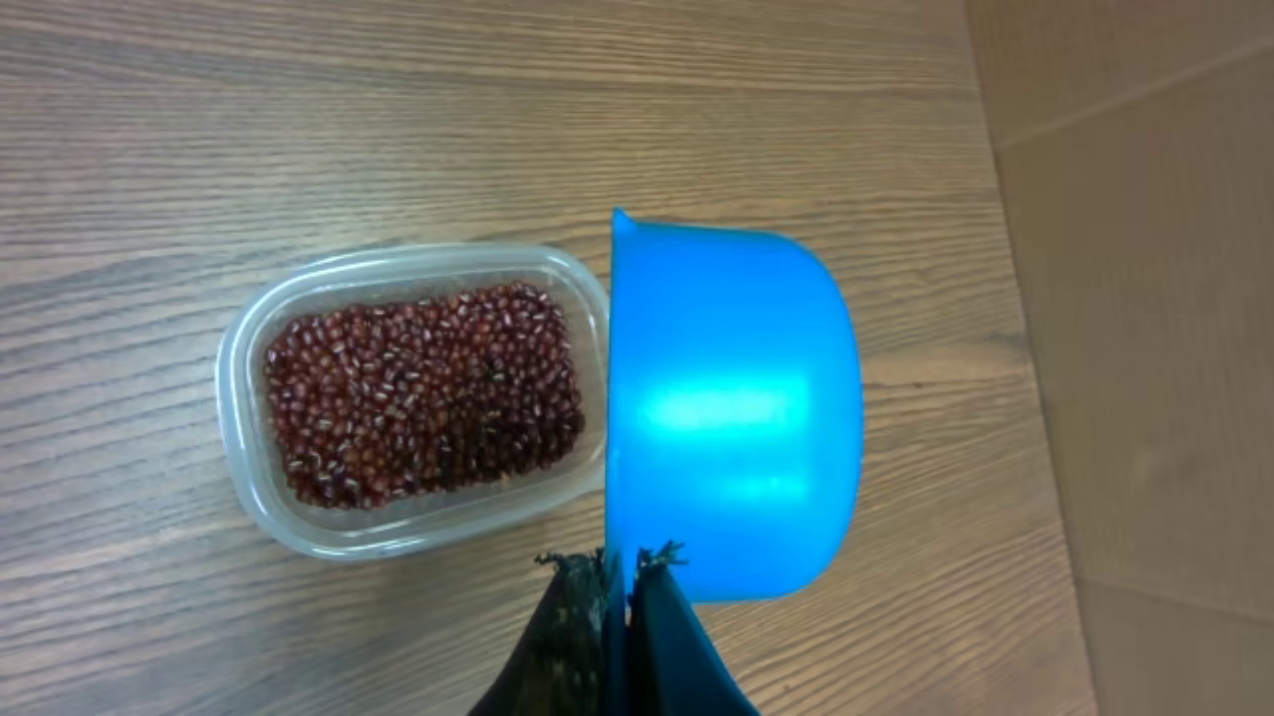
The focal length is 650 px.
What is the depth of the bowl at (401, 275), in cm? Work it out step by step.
Actual size ≈ 12.1 cm
Edges: (399, 249), (436, 545)
Size in pixels = √((436 - 399)² + (545 - 249)²) = 298 px
Distance = focal length · actual size / size in pixels = 650 · 12.1 / 298 = 26.4 cm
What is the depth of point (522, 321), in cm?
31.1
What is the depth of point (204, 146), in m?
0.293
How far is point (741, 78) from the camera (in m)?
0.439
